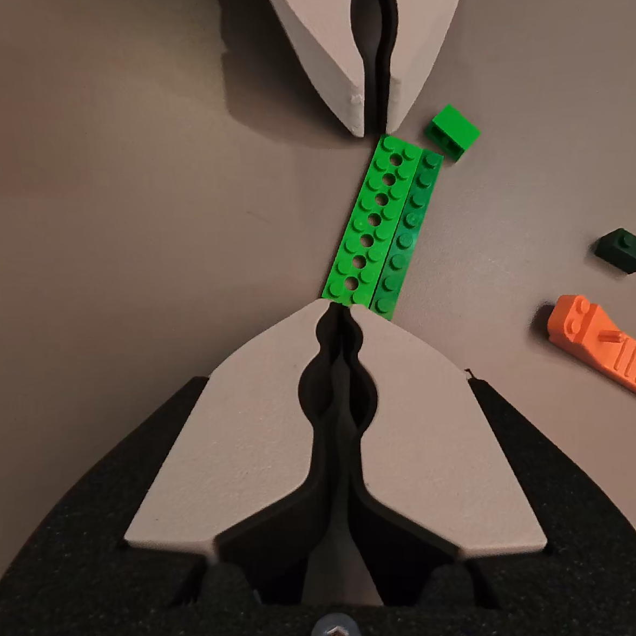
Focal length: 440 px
Taking depth into account, pixel (241,561) and pixel (0,537) are 10.2 cm apart.
Looking at pixel (241,561) and pixel (597,159), the one further back is pixel (597,159).
The range from the camera to pixel (630,79) is 17.7 cm.
Pixel (0,537) sits 12.5 cm from the camera.
Looking through the camera, pixel (342,632) is about 4.9 cm away.
